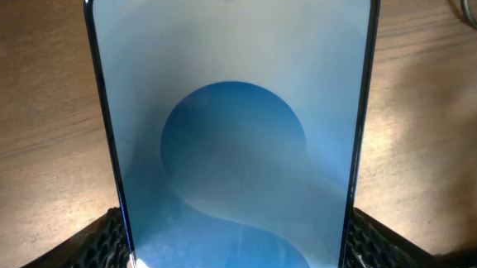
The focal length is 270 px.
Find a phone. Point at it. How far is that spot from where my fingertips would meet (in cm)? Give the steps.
Where the fingertips would meet: at (235, 223), depth ≈ 9.5 cm
Phone: at (233, 57), depth ≈ 7.0 cm
Forward = object depth - fingertip depth = 7.0 - 9.5 = -2.5 cm
Right of the fingertips ≈ 0.0 cm
Down from the fingertips ≈ -5.2 cm
Total distance = sqrt(forward^2 + right^2 + down^2) = sqrt((-2.5)^2 + 0.0^2 + (-5.2)^2) = 5.8 cm
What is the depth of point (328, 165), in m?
0.080
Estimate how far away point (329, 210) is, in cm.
8.5
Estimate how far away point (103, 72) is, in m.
0.070
